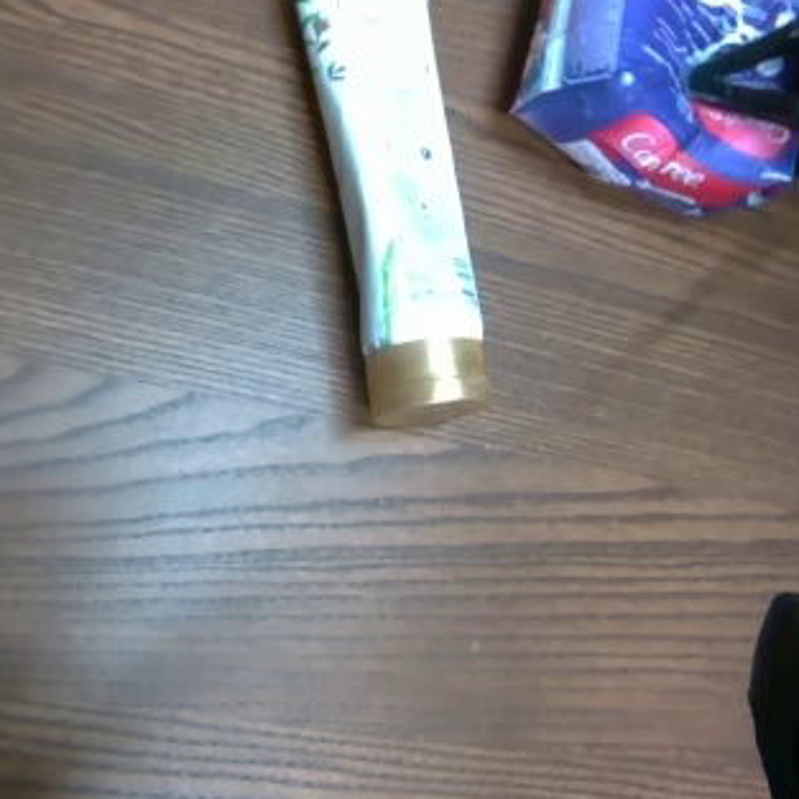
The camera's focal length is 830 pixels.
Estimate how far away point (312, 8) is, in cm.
35.3
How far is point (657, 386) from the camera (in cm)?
38.9
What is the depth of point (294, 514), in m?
0.334
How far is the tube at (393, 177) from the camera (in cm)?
35.4
